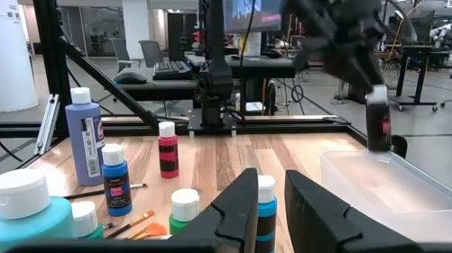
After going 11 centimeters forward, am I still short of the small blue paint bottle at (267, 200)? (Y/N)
Y
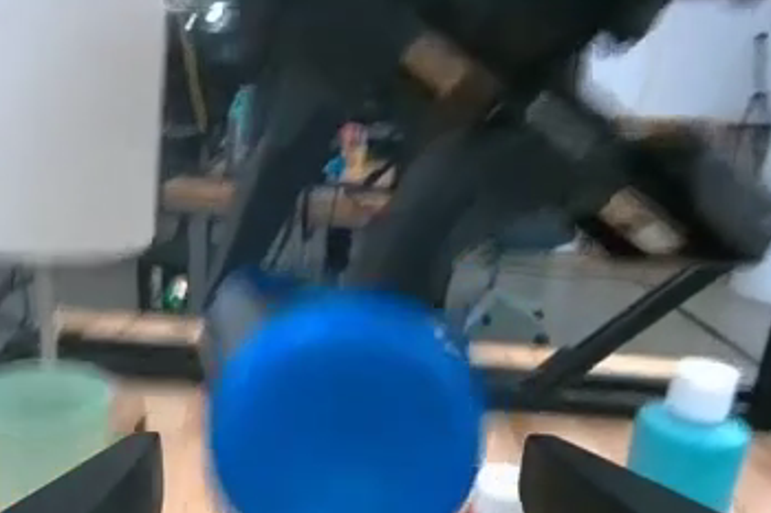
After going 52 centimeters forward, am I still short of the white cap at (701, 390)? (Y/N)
N
